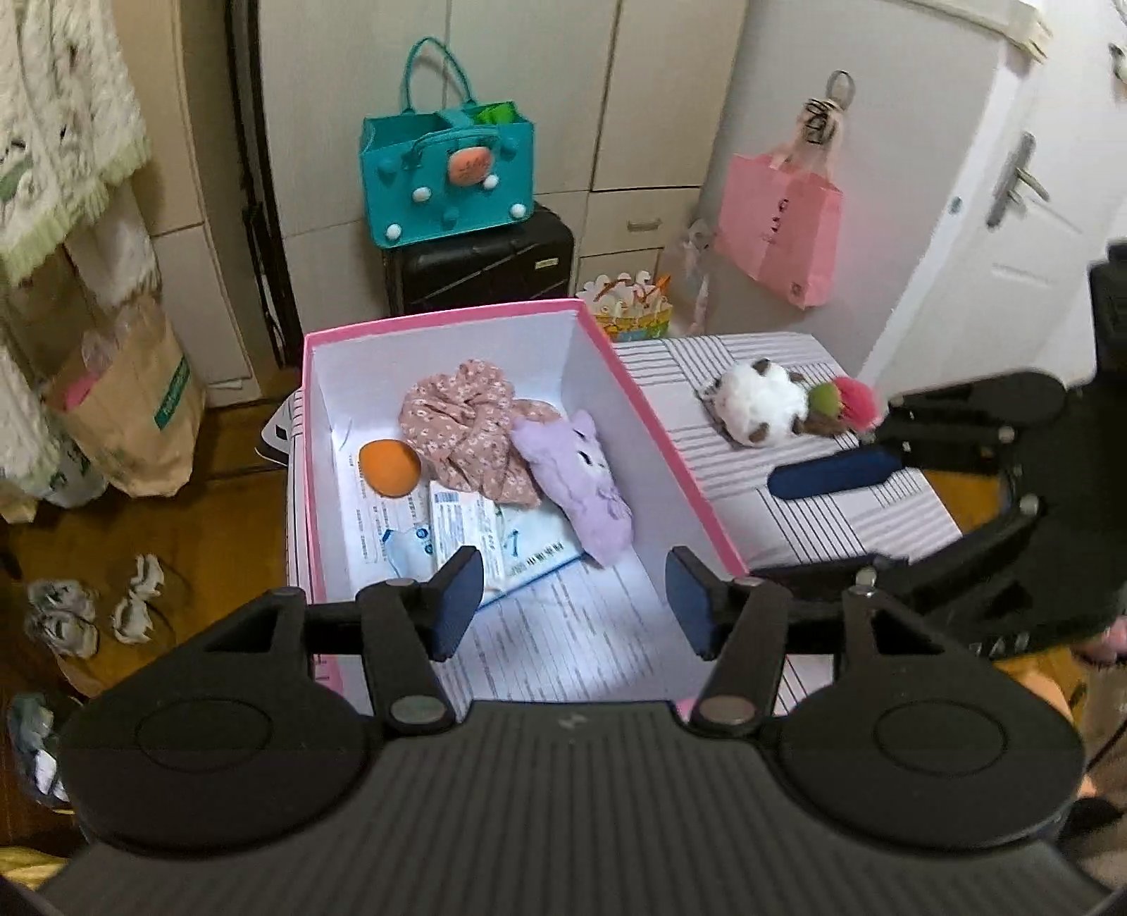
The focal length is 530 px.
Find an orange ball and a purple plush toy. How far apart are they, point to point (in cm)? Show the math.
Orange ball: pixel (389, 469), depth ≈ 34.2 cm
Purple plush toy: pixel (578, 480), depth ≈ 33.1 cm
Offset in the image plane ≈ 12.7 cm
Depth offset = 34.2 − 33.1 = 1.1 cm
Distance = √(offset in the image plane² + depth offset²) = √(12.7² + 1.1²) = 12.7 cm
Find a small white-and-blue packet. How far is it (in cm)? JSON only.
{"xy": [465, 529], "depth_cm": 31.1}
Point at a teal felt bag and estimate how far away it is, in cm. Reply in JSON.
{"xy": [448, 177], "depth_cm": 75.9}
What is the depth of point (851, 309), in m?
0.912
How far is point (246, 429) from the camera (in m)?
1.148
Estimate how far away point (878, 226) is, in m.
0.795
